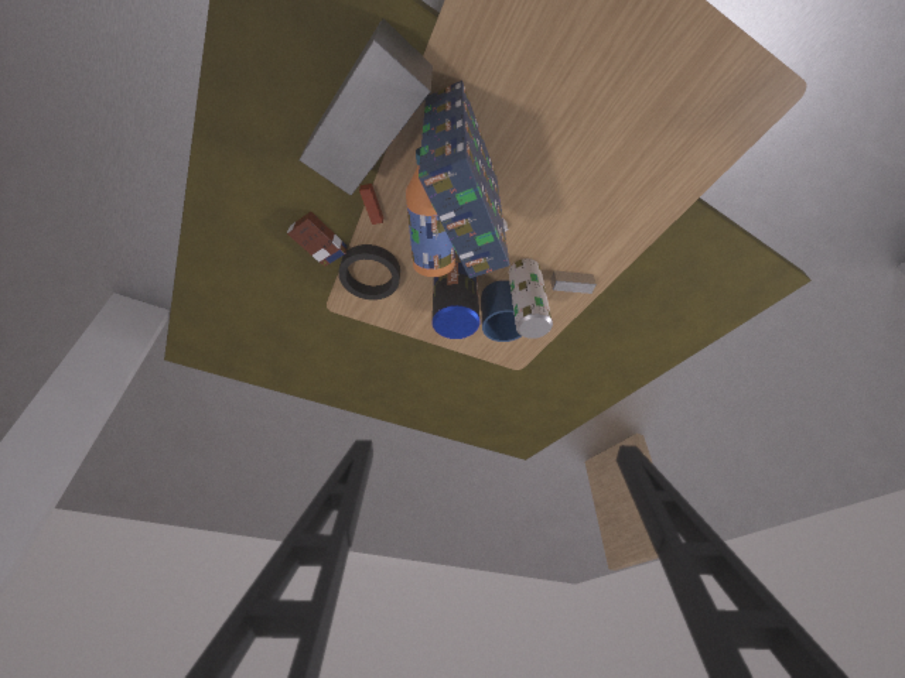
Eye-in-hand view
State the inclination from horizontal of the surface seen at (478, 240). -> 0 deg
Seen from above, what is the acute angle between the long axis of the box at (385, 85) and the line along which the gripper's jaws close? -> 49 deg
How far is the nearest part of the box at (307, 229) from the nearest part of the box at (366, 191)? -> 66 millimetres
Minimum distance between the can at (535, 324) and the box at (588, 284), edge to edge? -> 23 millimetres
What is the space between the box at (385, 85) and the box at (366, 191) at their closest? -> 29 millimetres
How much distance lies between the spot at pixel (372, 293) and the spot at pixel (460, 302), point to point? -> 176 millimetres
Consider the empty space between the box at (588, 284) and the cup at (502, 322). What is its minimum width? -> 50 millimetres
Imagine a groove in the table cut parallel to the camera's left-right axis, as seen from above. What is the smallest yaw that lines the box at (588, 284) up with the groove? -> 7 deg
